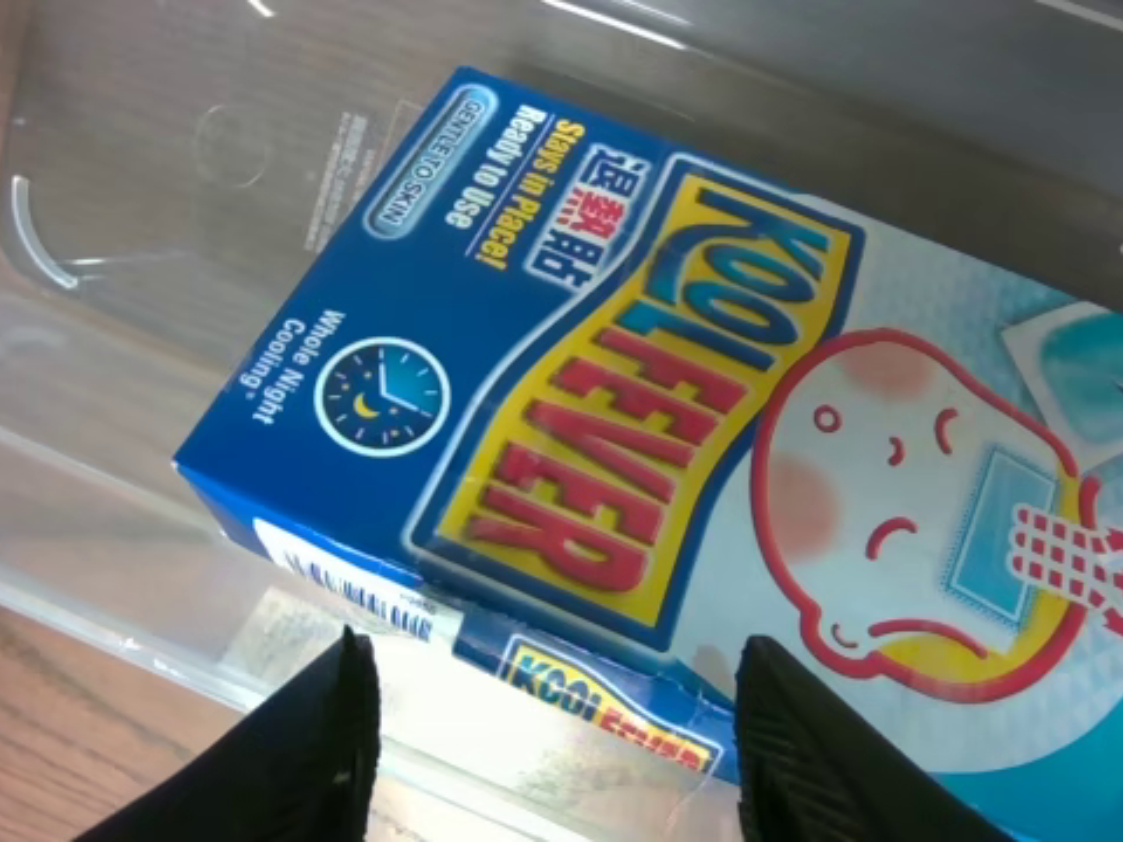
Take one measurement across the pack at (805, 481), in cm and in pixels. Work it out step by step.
Real span: about 11.1 cm
Endpoints: (694, 769), (902, 232)
Span in the image = sqrt((902 - 694)^2 + (769 - 232)^2) = 576 px
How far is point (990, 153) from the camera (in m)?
0.17
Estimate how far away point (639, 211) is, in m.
0.15
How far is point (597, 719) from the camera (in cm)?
12.6
